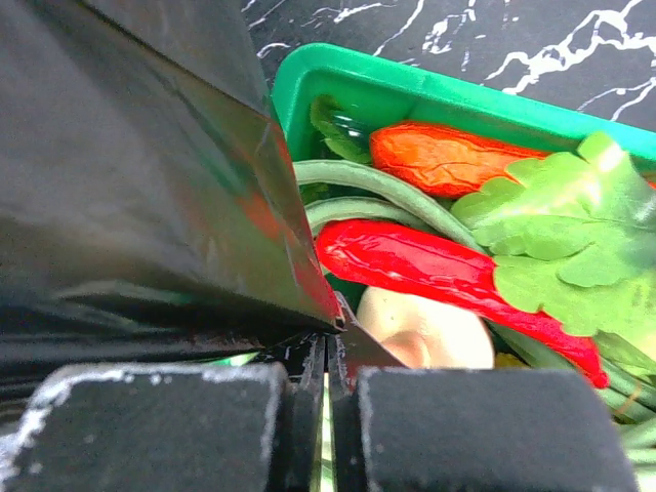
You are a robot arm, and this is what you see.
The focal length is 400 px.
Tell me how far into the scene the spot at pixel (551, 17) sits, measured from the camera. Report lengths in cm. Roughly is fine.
~23 centimeters
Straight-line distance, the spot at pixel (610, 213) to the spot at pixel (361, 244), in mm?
~112 millimeters
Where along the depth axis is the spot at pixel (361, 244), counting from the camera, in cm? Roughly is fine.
~19 centimeters
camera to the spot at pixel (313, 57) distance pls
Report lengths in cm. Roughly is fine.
~17 centimeters
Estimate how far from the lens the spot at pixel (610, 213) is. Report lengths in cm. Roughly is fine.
~18 centimeters
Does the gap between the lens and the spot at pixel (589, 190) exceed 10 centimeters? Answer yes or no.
Yes
